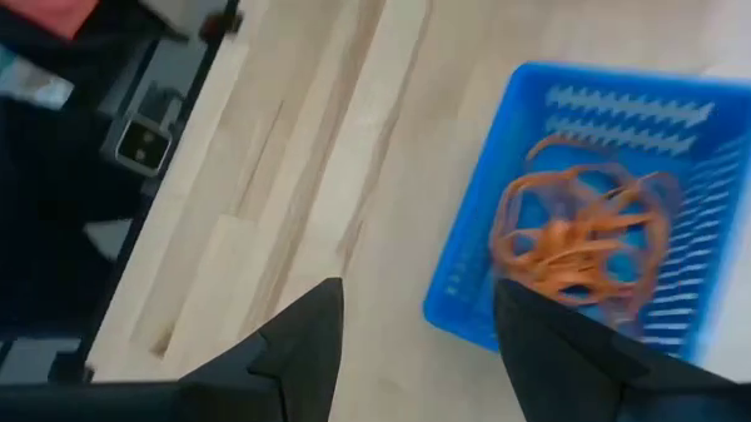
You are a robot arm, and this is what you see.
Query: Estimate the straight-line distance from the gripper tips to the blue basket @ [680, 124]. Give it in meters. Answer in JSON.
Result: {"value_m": 0.187}
